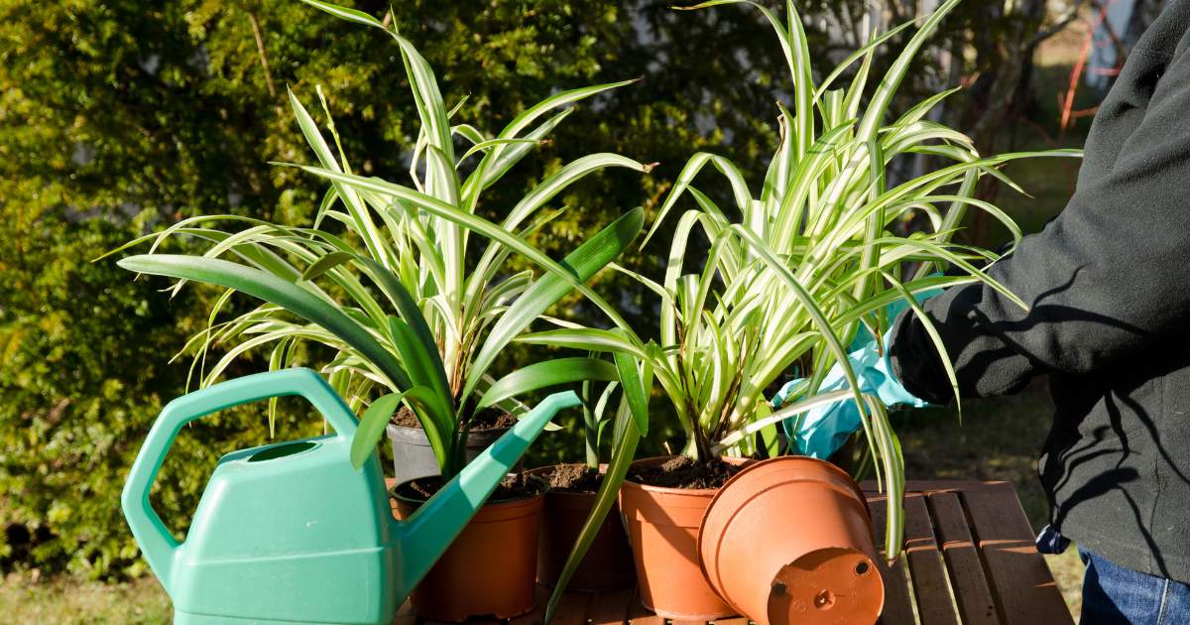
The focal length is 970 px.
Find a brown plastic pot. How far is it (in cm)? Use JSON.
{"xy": [565, 535], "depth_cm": 91.3}
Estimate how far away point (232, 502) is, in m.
0.717
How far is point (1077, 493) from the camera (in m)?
0.843
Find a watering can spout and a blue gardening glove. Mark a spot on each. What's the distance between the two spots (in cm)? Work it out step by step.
Watering can spout: pixel (466, 495), depth ≈ 78.3 cm
Blue gardening glove: pixel (846, 412), depth ≈ 94.3 cm
Difference in the image plane ≈ 35.1 cm
Depth difference = 94.3 - 78.3 = 16.0 cm
Distance = sqrt(difference in the image plane^2 + depth difference^2) = sqrt(35.1^2 + 16.0^2) = 38.6 cm
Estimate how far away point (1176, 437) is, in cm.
76.2
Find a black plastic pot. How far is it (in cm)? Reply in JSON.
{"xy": [423, 454], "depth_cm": 95.8}
